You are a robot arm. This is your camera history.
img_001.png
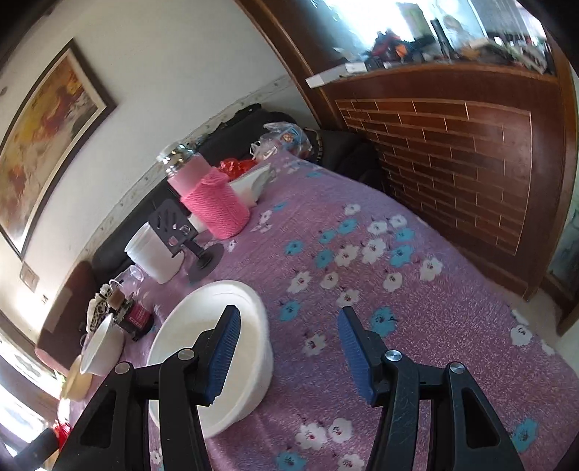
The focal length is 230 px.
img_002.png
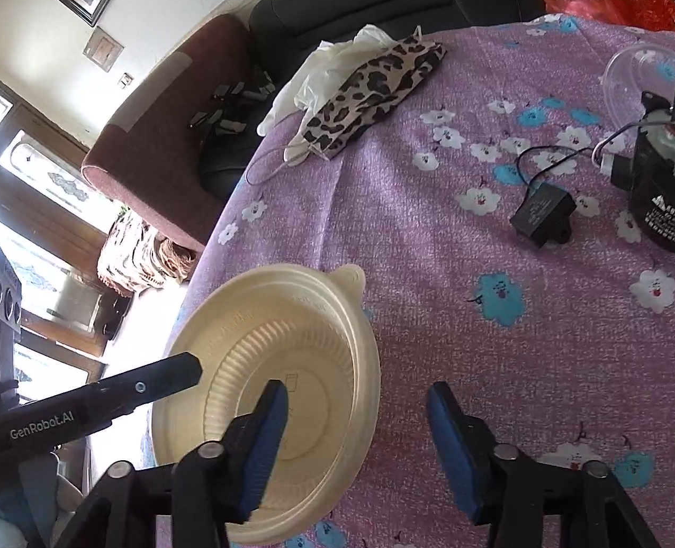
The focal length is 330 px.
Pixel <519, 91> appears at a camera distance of 19.9 cm.
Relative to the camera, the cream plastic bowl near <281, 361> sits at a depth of 19.5 cm.
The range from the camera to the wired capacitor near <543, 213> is 13.8 cm.
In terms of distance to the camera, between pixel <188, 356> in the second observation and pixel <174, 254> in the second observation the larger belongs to pixel <174, 254> in the second observation.
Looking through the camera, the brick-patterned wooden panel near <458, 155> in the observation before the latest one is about 56.5 cm away.
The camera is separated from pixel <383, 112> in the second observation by 25.9 cm.
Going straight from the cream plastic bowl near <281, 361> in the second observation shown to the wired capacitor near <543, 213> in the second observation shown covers 17.3 cm.
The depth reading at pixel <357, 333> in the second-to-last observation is 8.4 cm.
